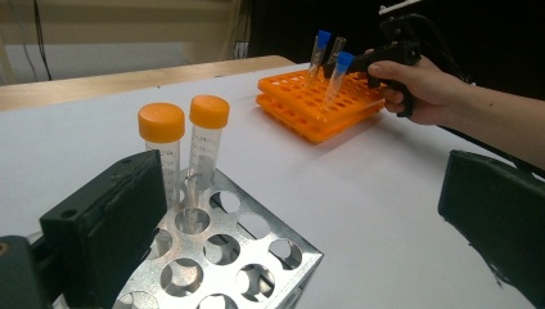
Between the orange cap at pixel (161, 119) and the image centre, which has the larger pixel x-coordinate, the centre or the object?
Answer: The centre.
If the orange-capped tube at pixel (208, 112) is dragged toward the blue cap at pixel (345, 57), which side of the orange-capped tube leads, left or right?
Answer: Right.
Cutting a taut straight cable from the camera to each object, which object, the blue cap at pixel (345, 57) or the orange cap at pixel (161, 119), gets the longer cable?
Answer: The blue cap.
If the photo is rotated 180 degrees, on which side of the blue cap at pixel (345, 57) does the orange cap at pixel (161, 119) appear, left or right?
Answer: Right.
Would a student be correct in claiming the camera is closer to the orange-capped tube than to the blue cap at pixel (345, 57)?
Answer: Yes.
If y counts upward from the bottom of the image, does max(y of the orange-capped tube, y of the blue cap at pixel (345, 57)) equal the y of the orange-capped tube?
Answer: No.
